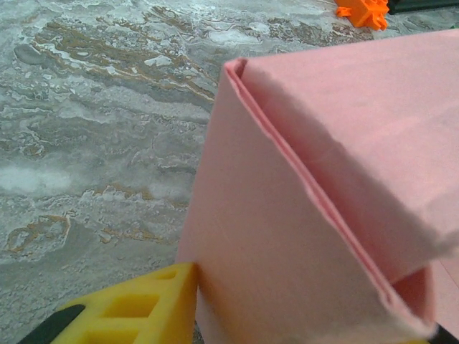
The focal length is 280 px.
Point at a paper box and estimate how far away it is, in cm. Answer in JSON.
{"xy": [324, 207], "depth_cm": 5.2}
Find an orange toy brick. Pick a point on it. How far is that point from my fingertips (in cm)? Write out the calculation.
Where the fingertips would meet: pixel (236, 278), depth: about 9.3 cm
Orange toy brick: pixel (362, 12), depth: about 25.8 cm
Forward = object depth - fingertip depth = 25.8 - 9.3 = 16.5 cm
Right of the fingertips: about 11.9 cm
Down from the fingertips: about -18.3 cm
Straight-line distance = sqrt(forward^2 + right^2 + down^2) = sqrt(16.5^2 + 11.9^2 + (-18.3)^2) = 27.4 cm
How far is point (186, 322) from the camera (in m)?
0.07
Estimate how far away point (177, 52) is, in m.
0.18
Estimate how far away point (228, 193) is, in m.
0.07
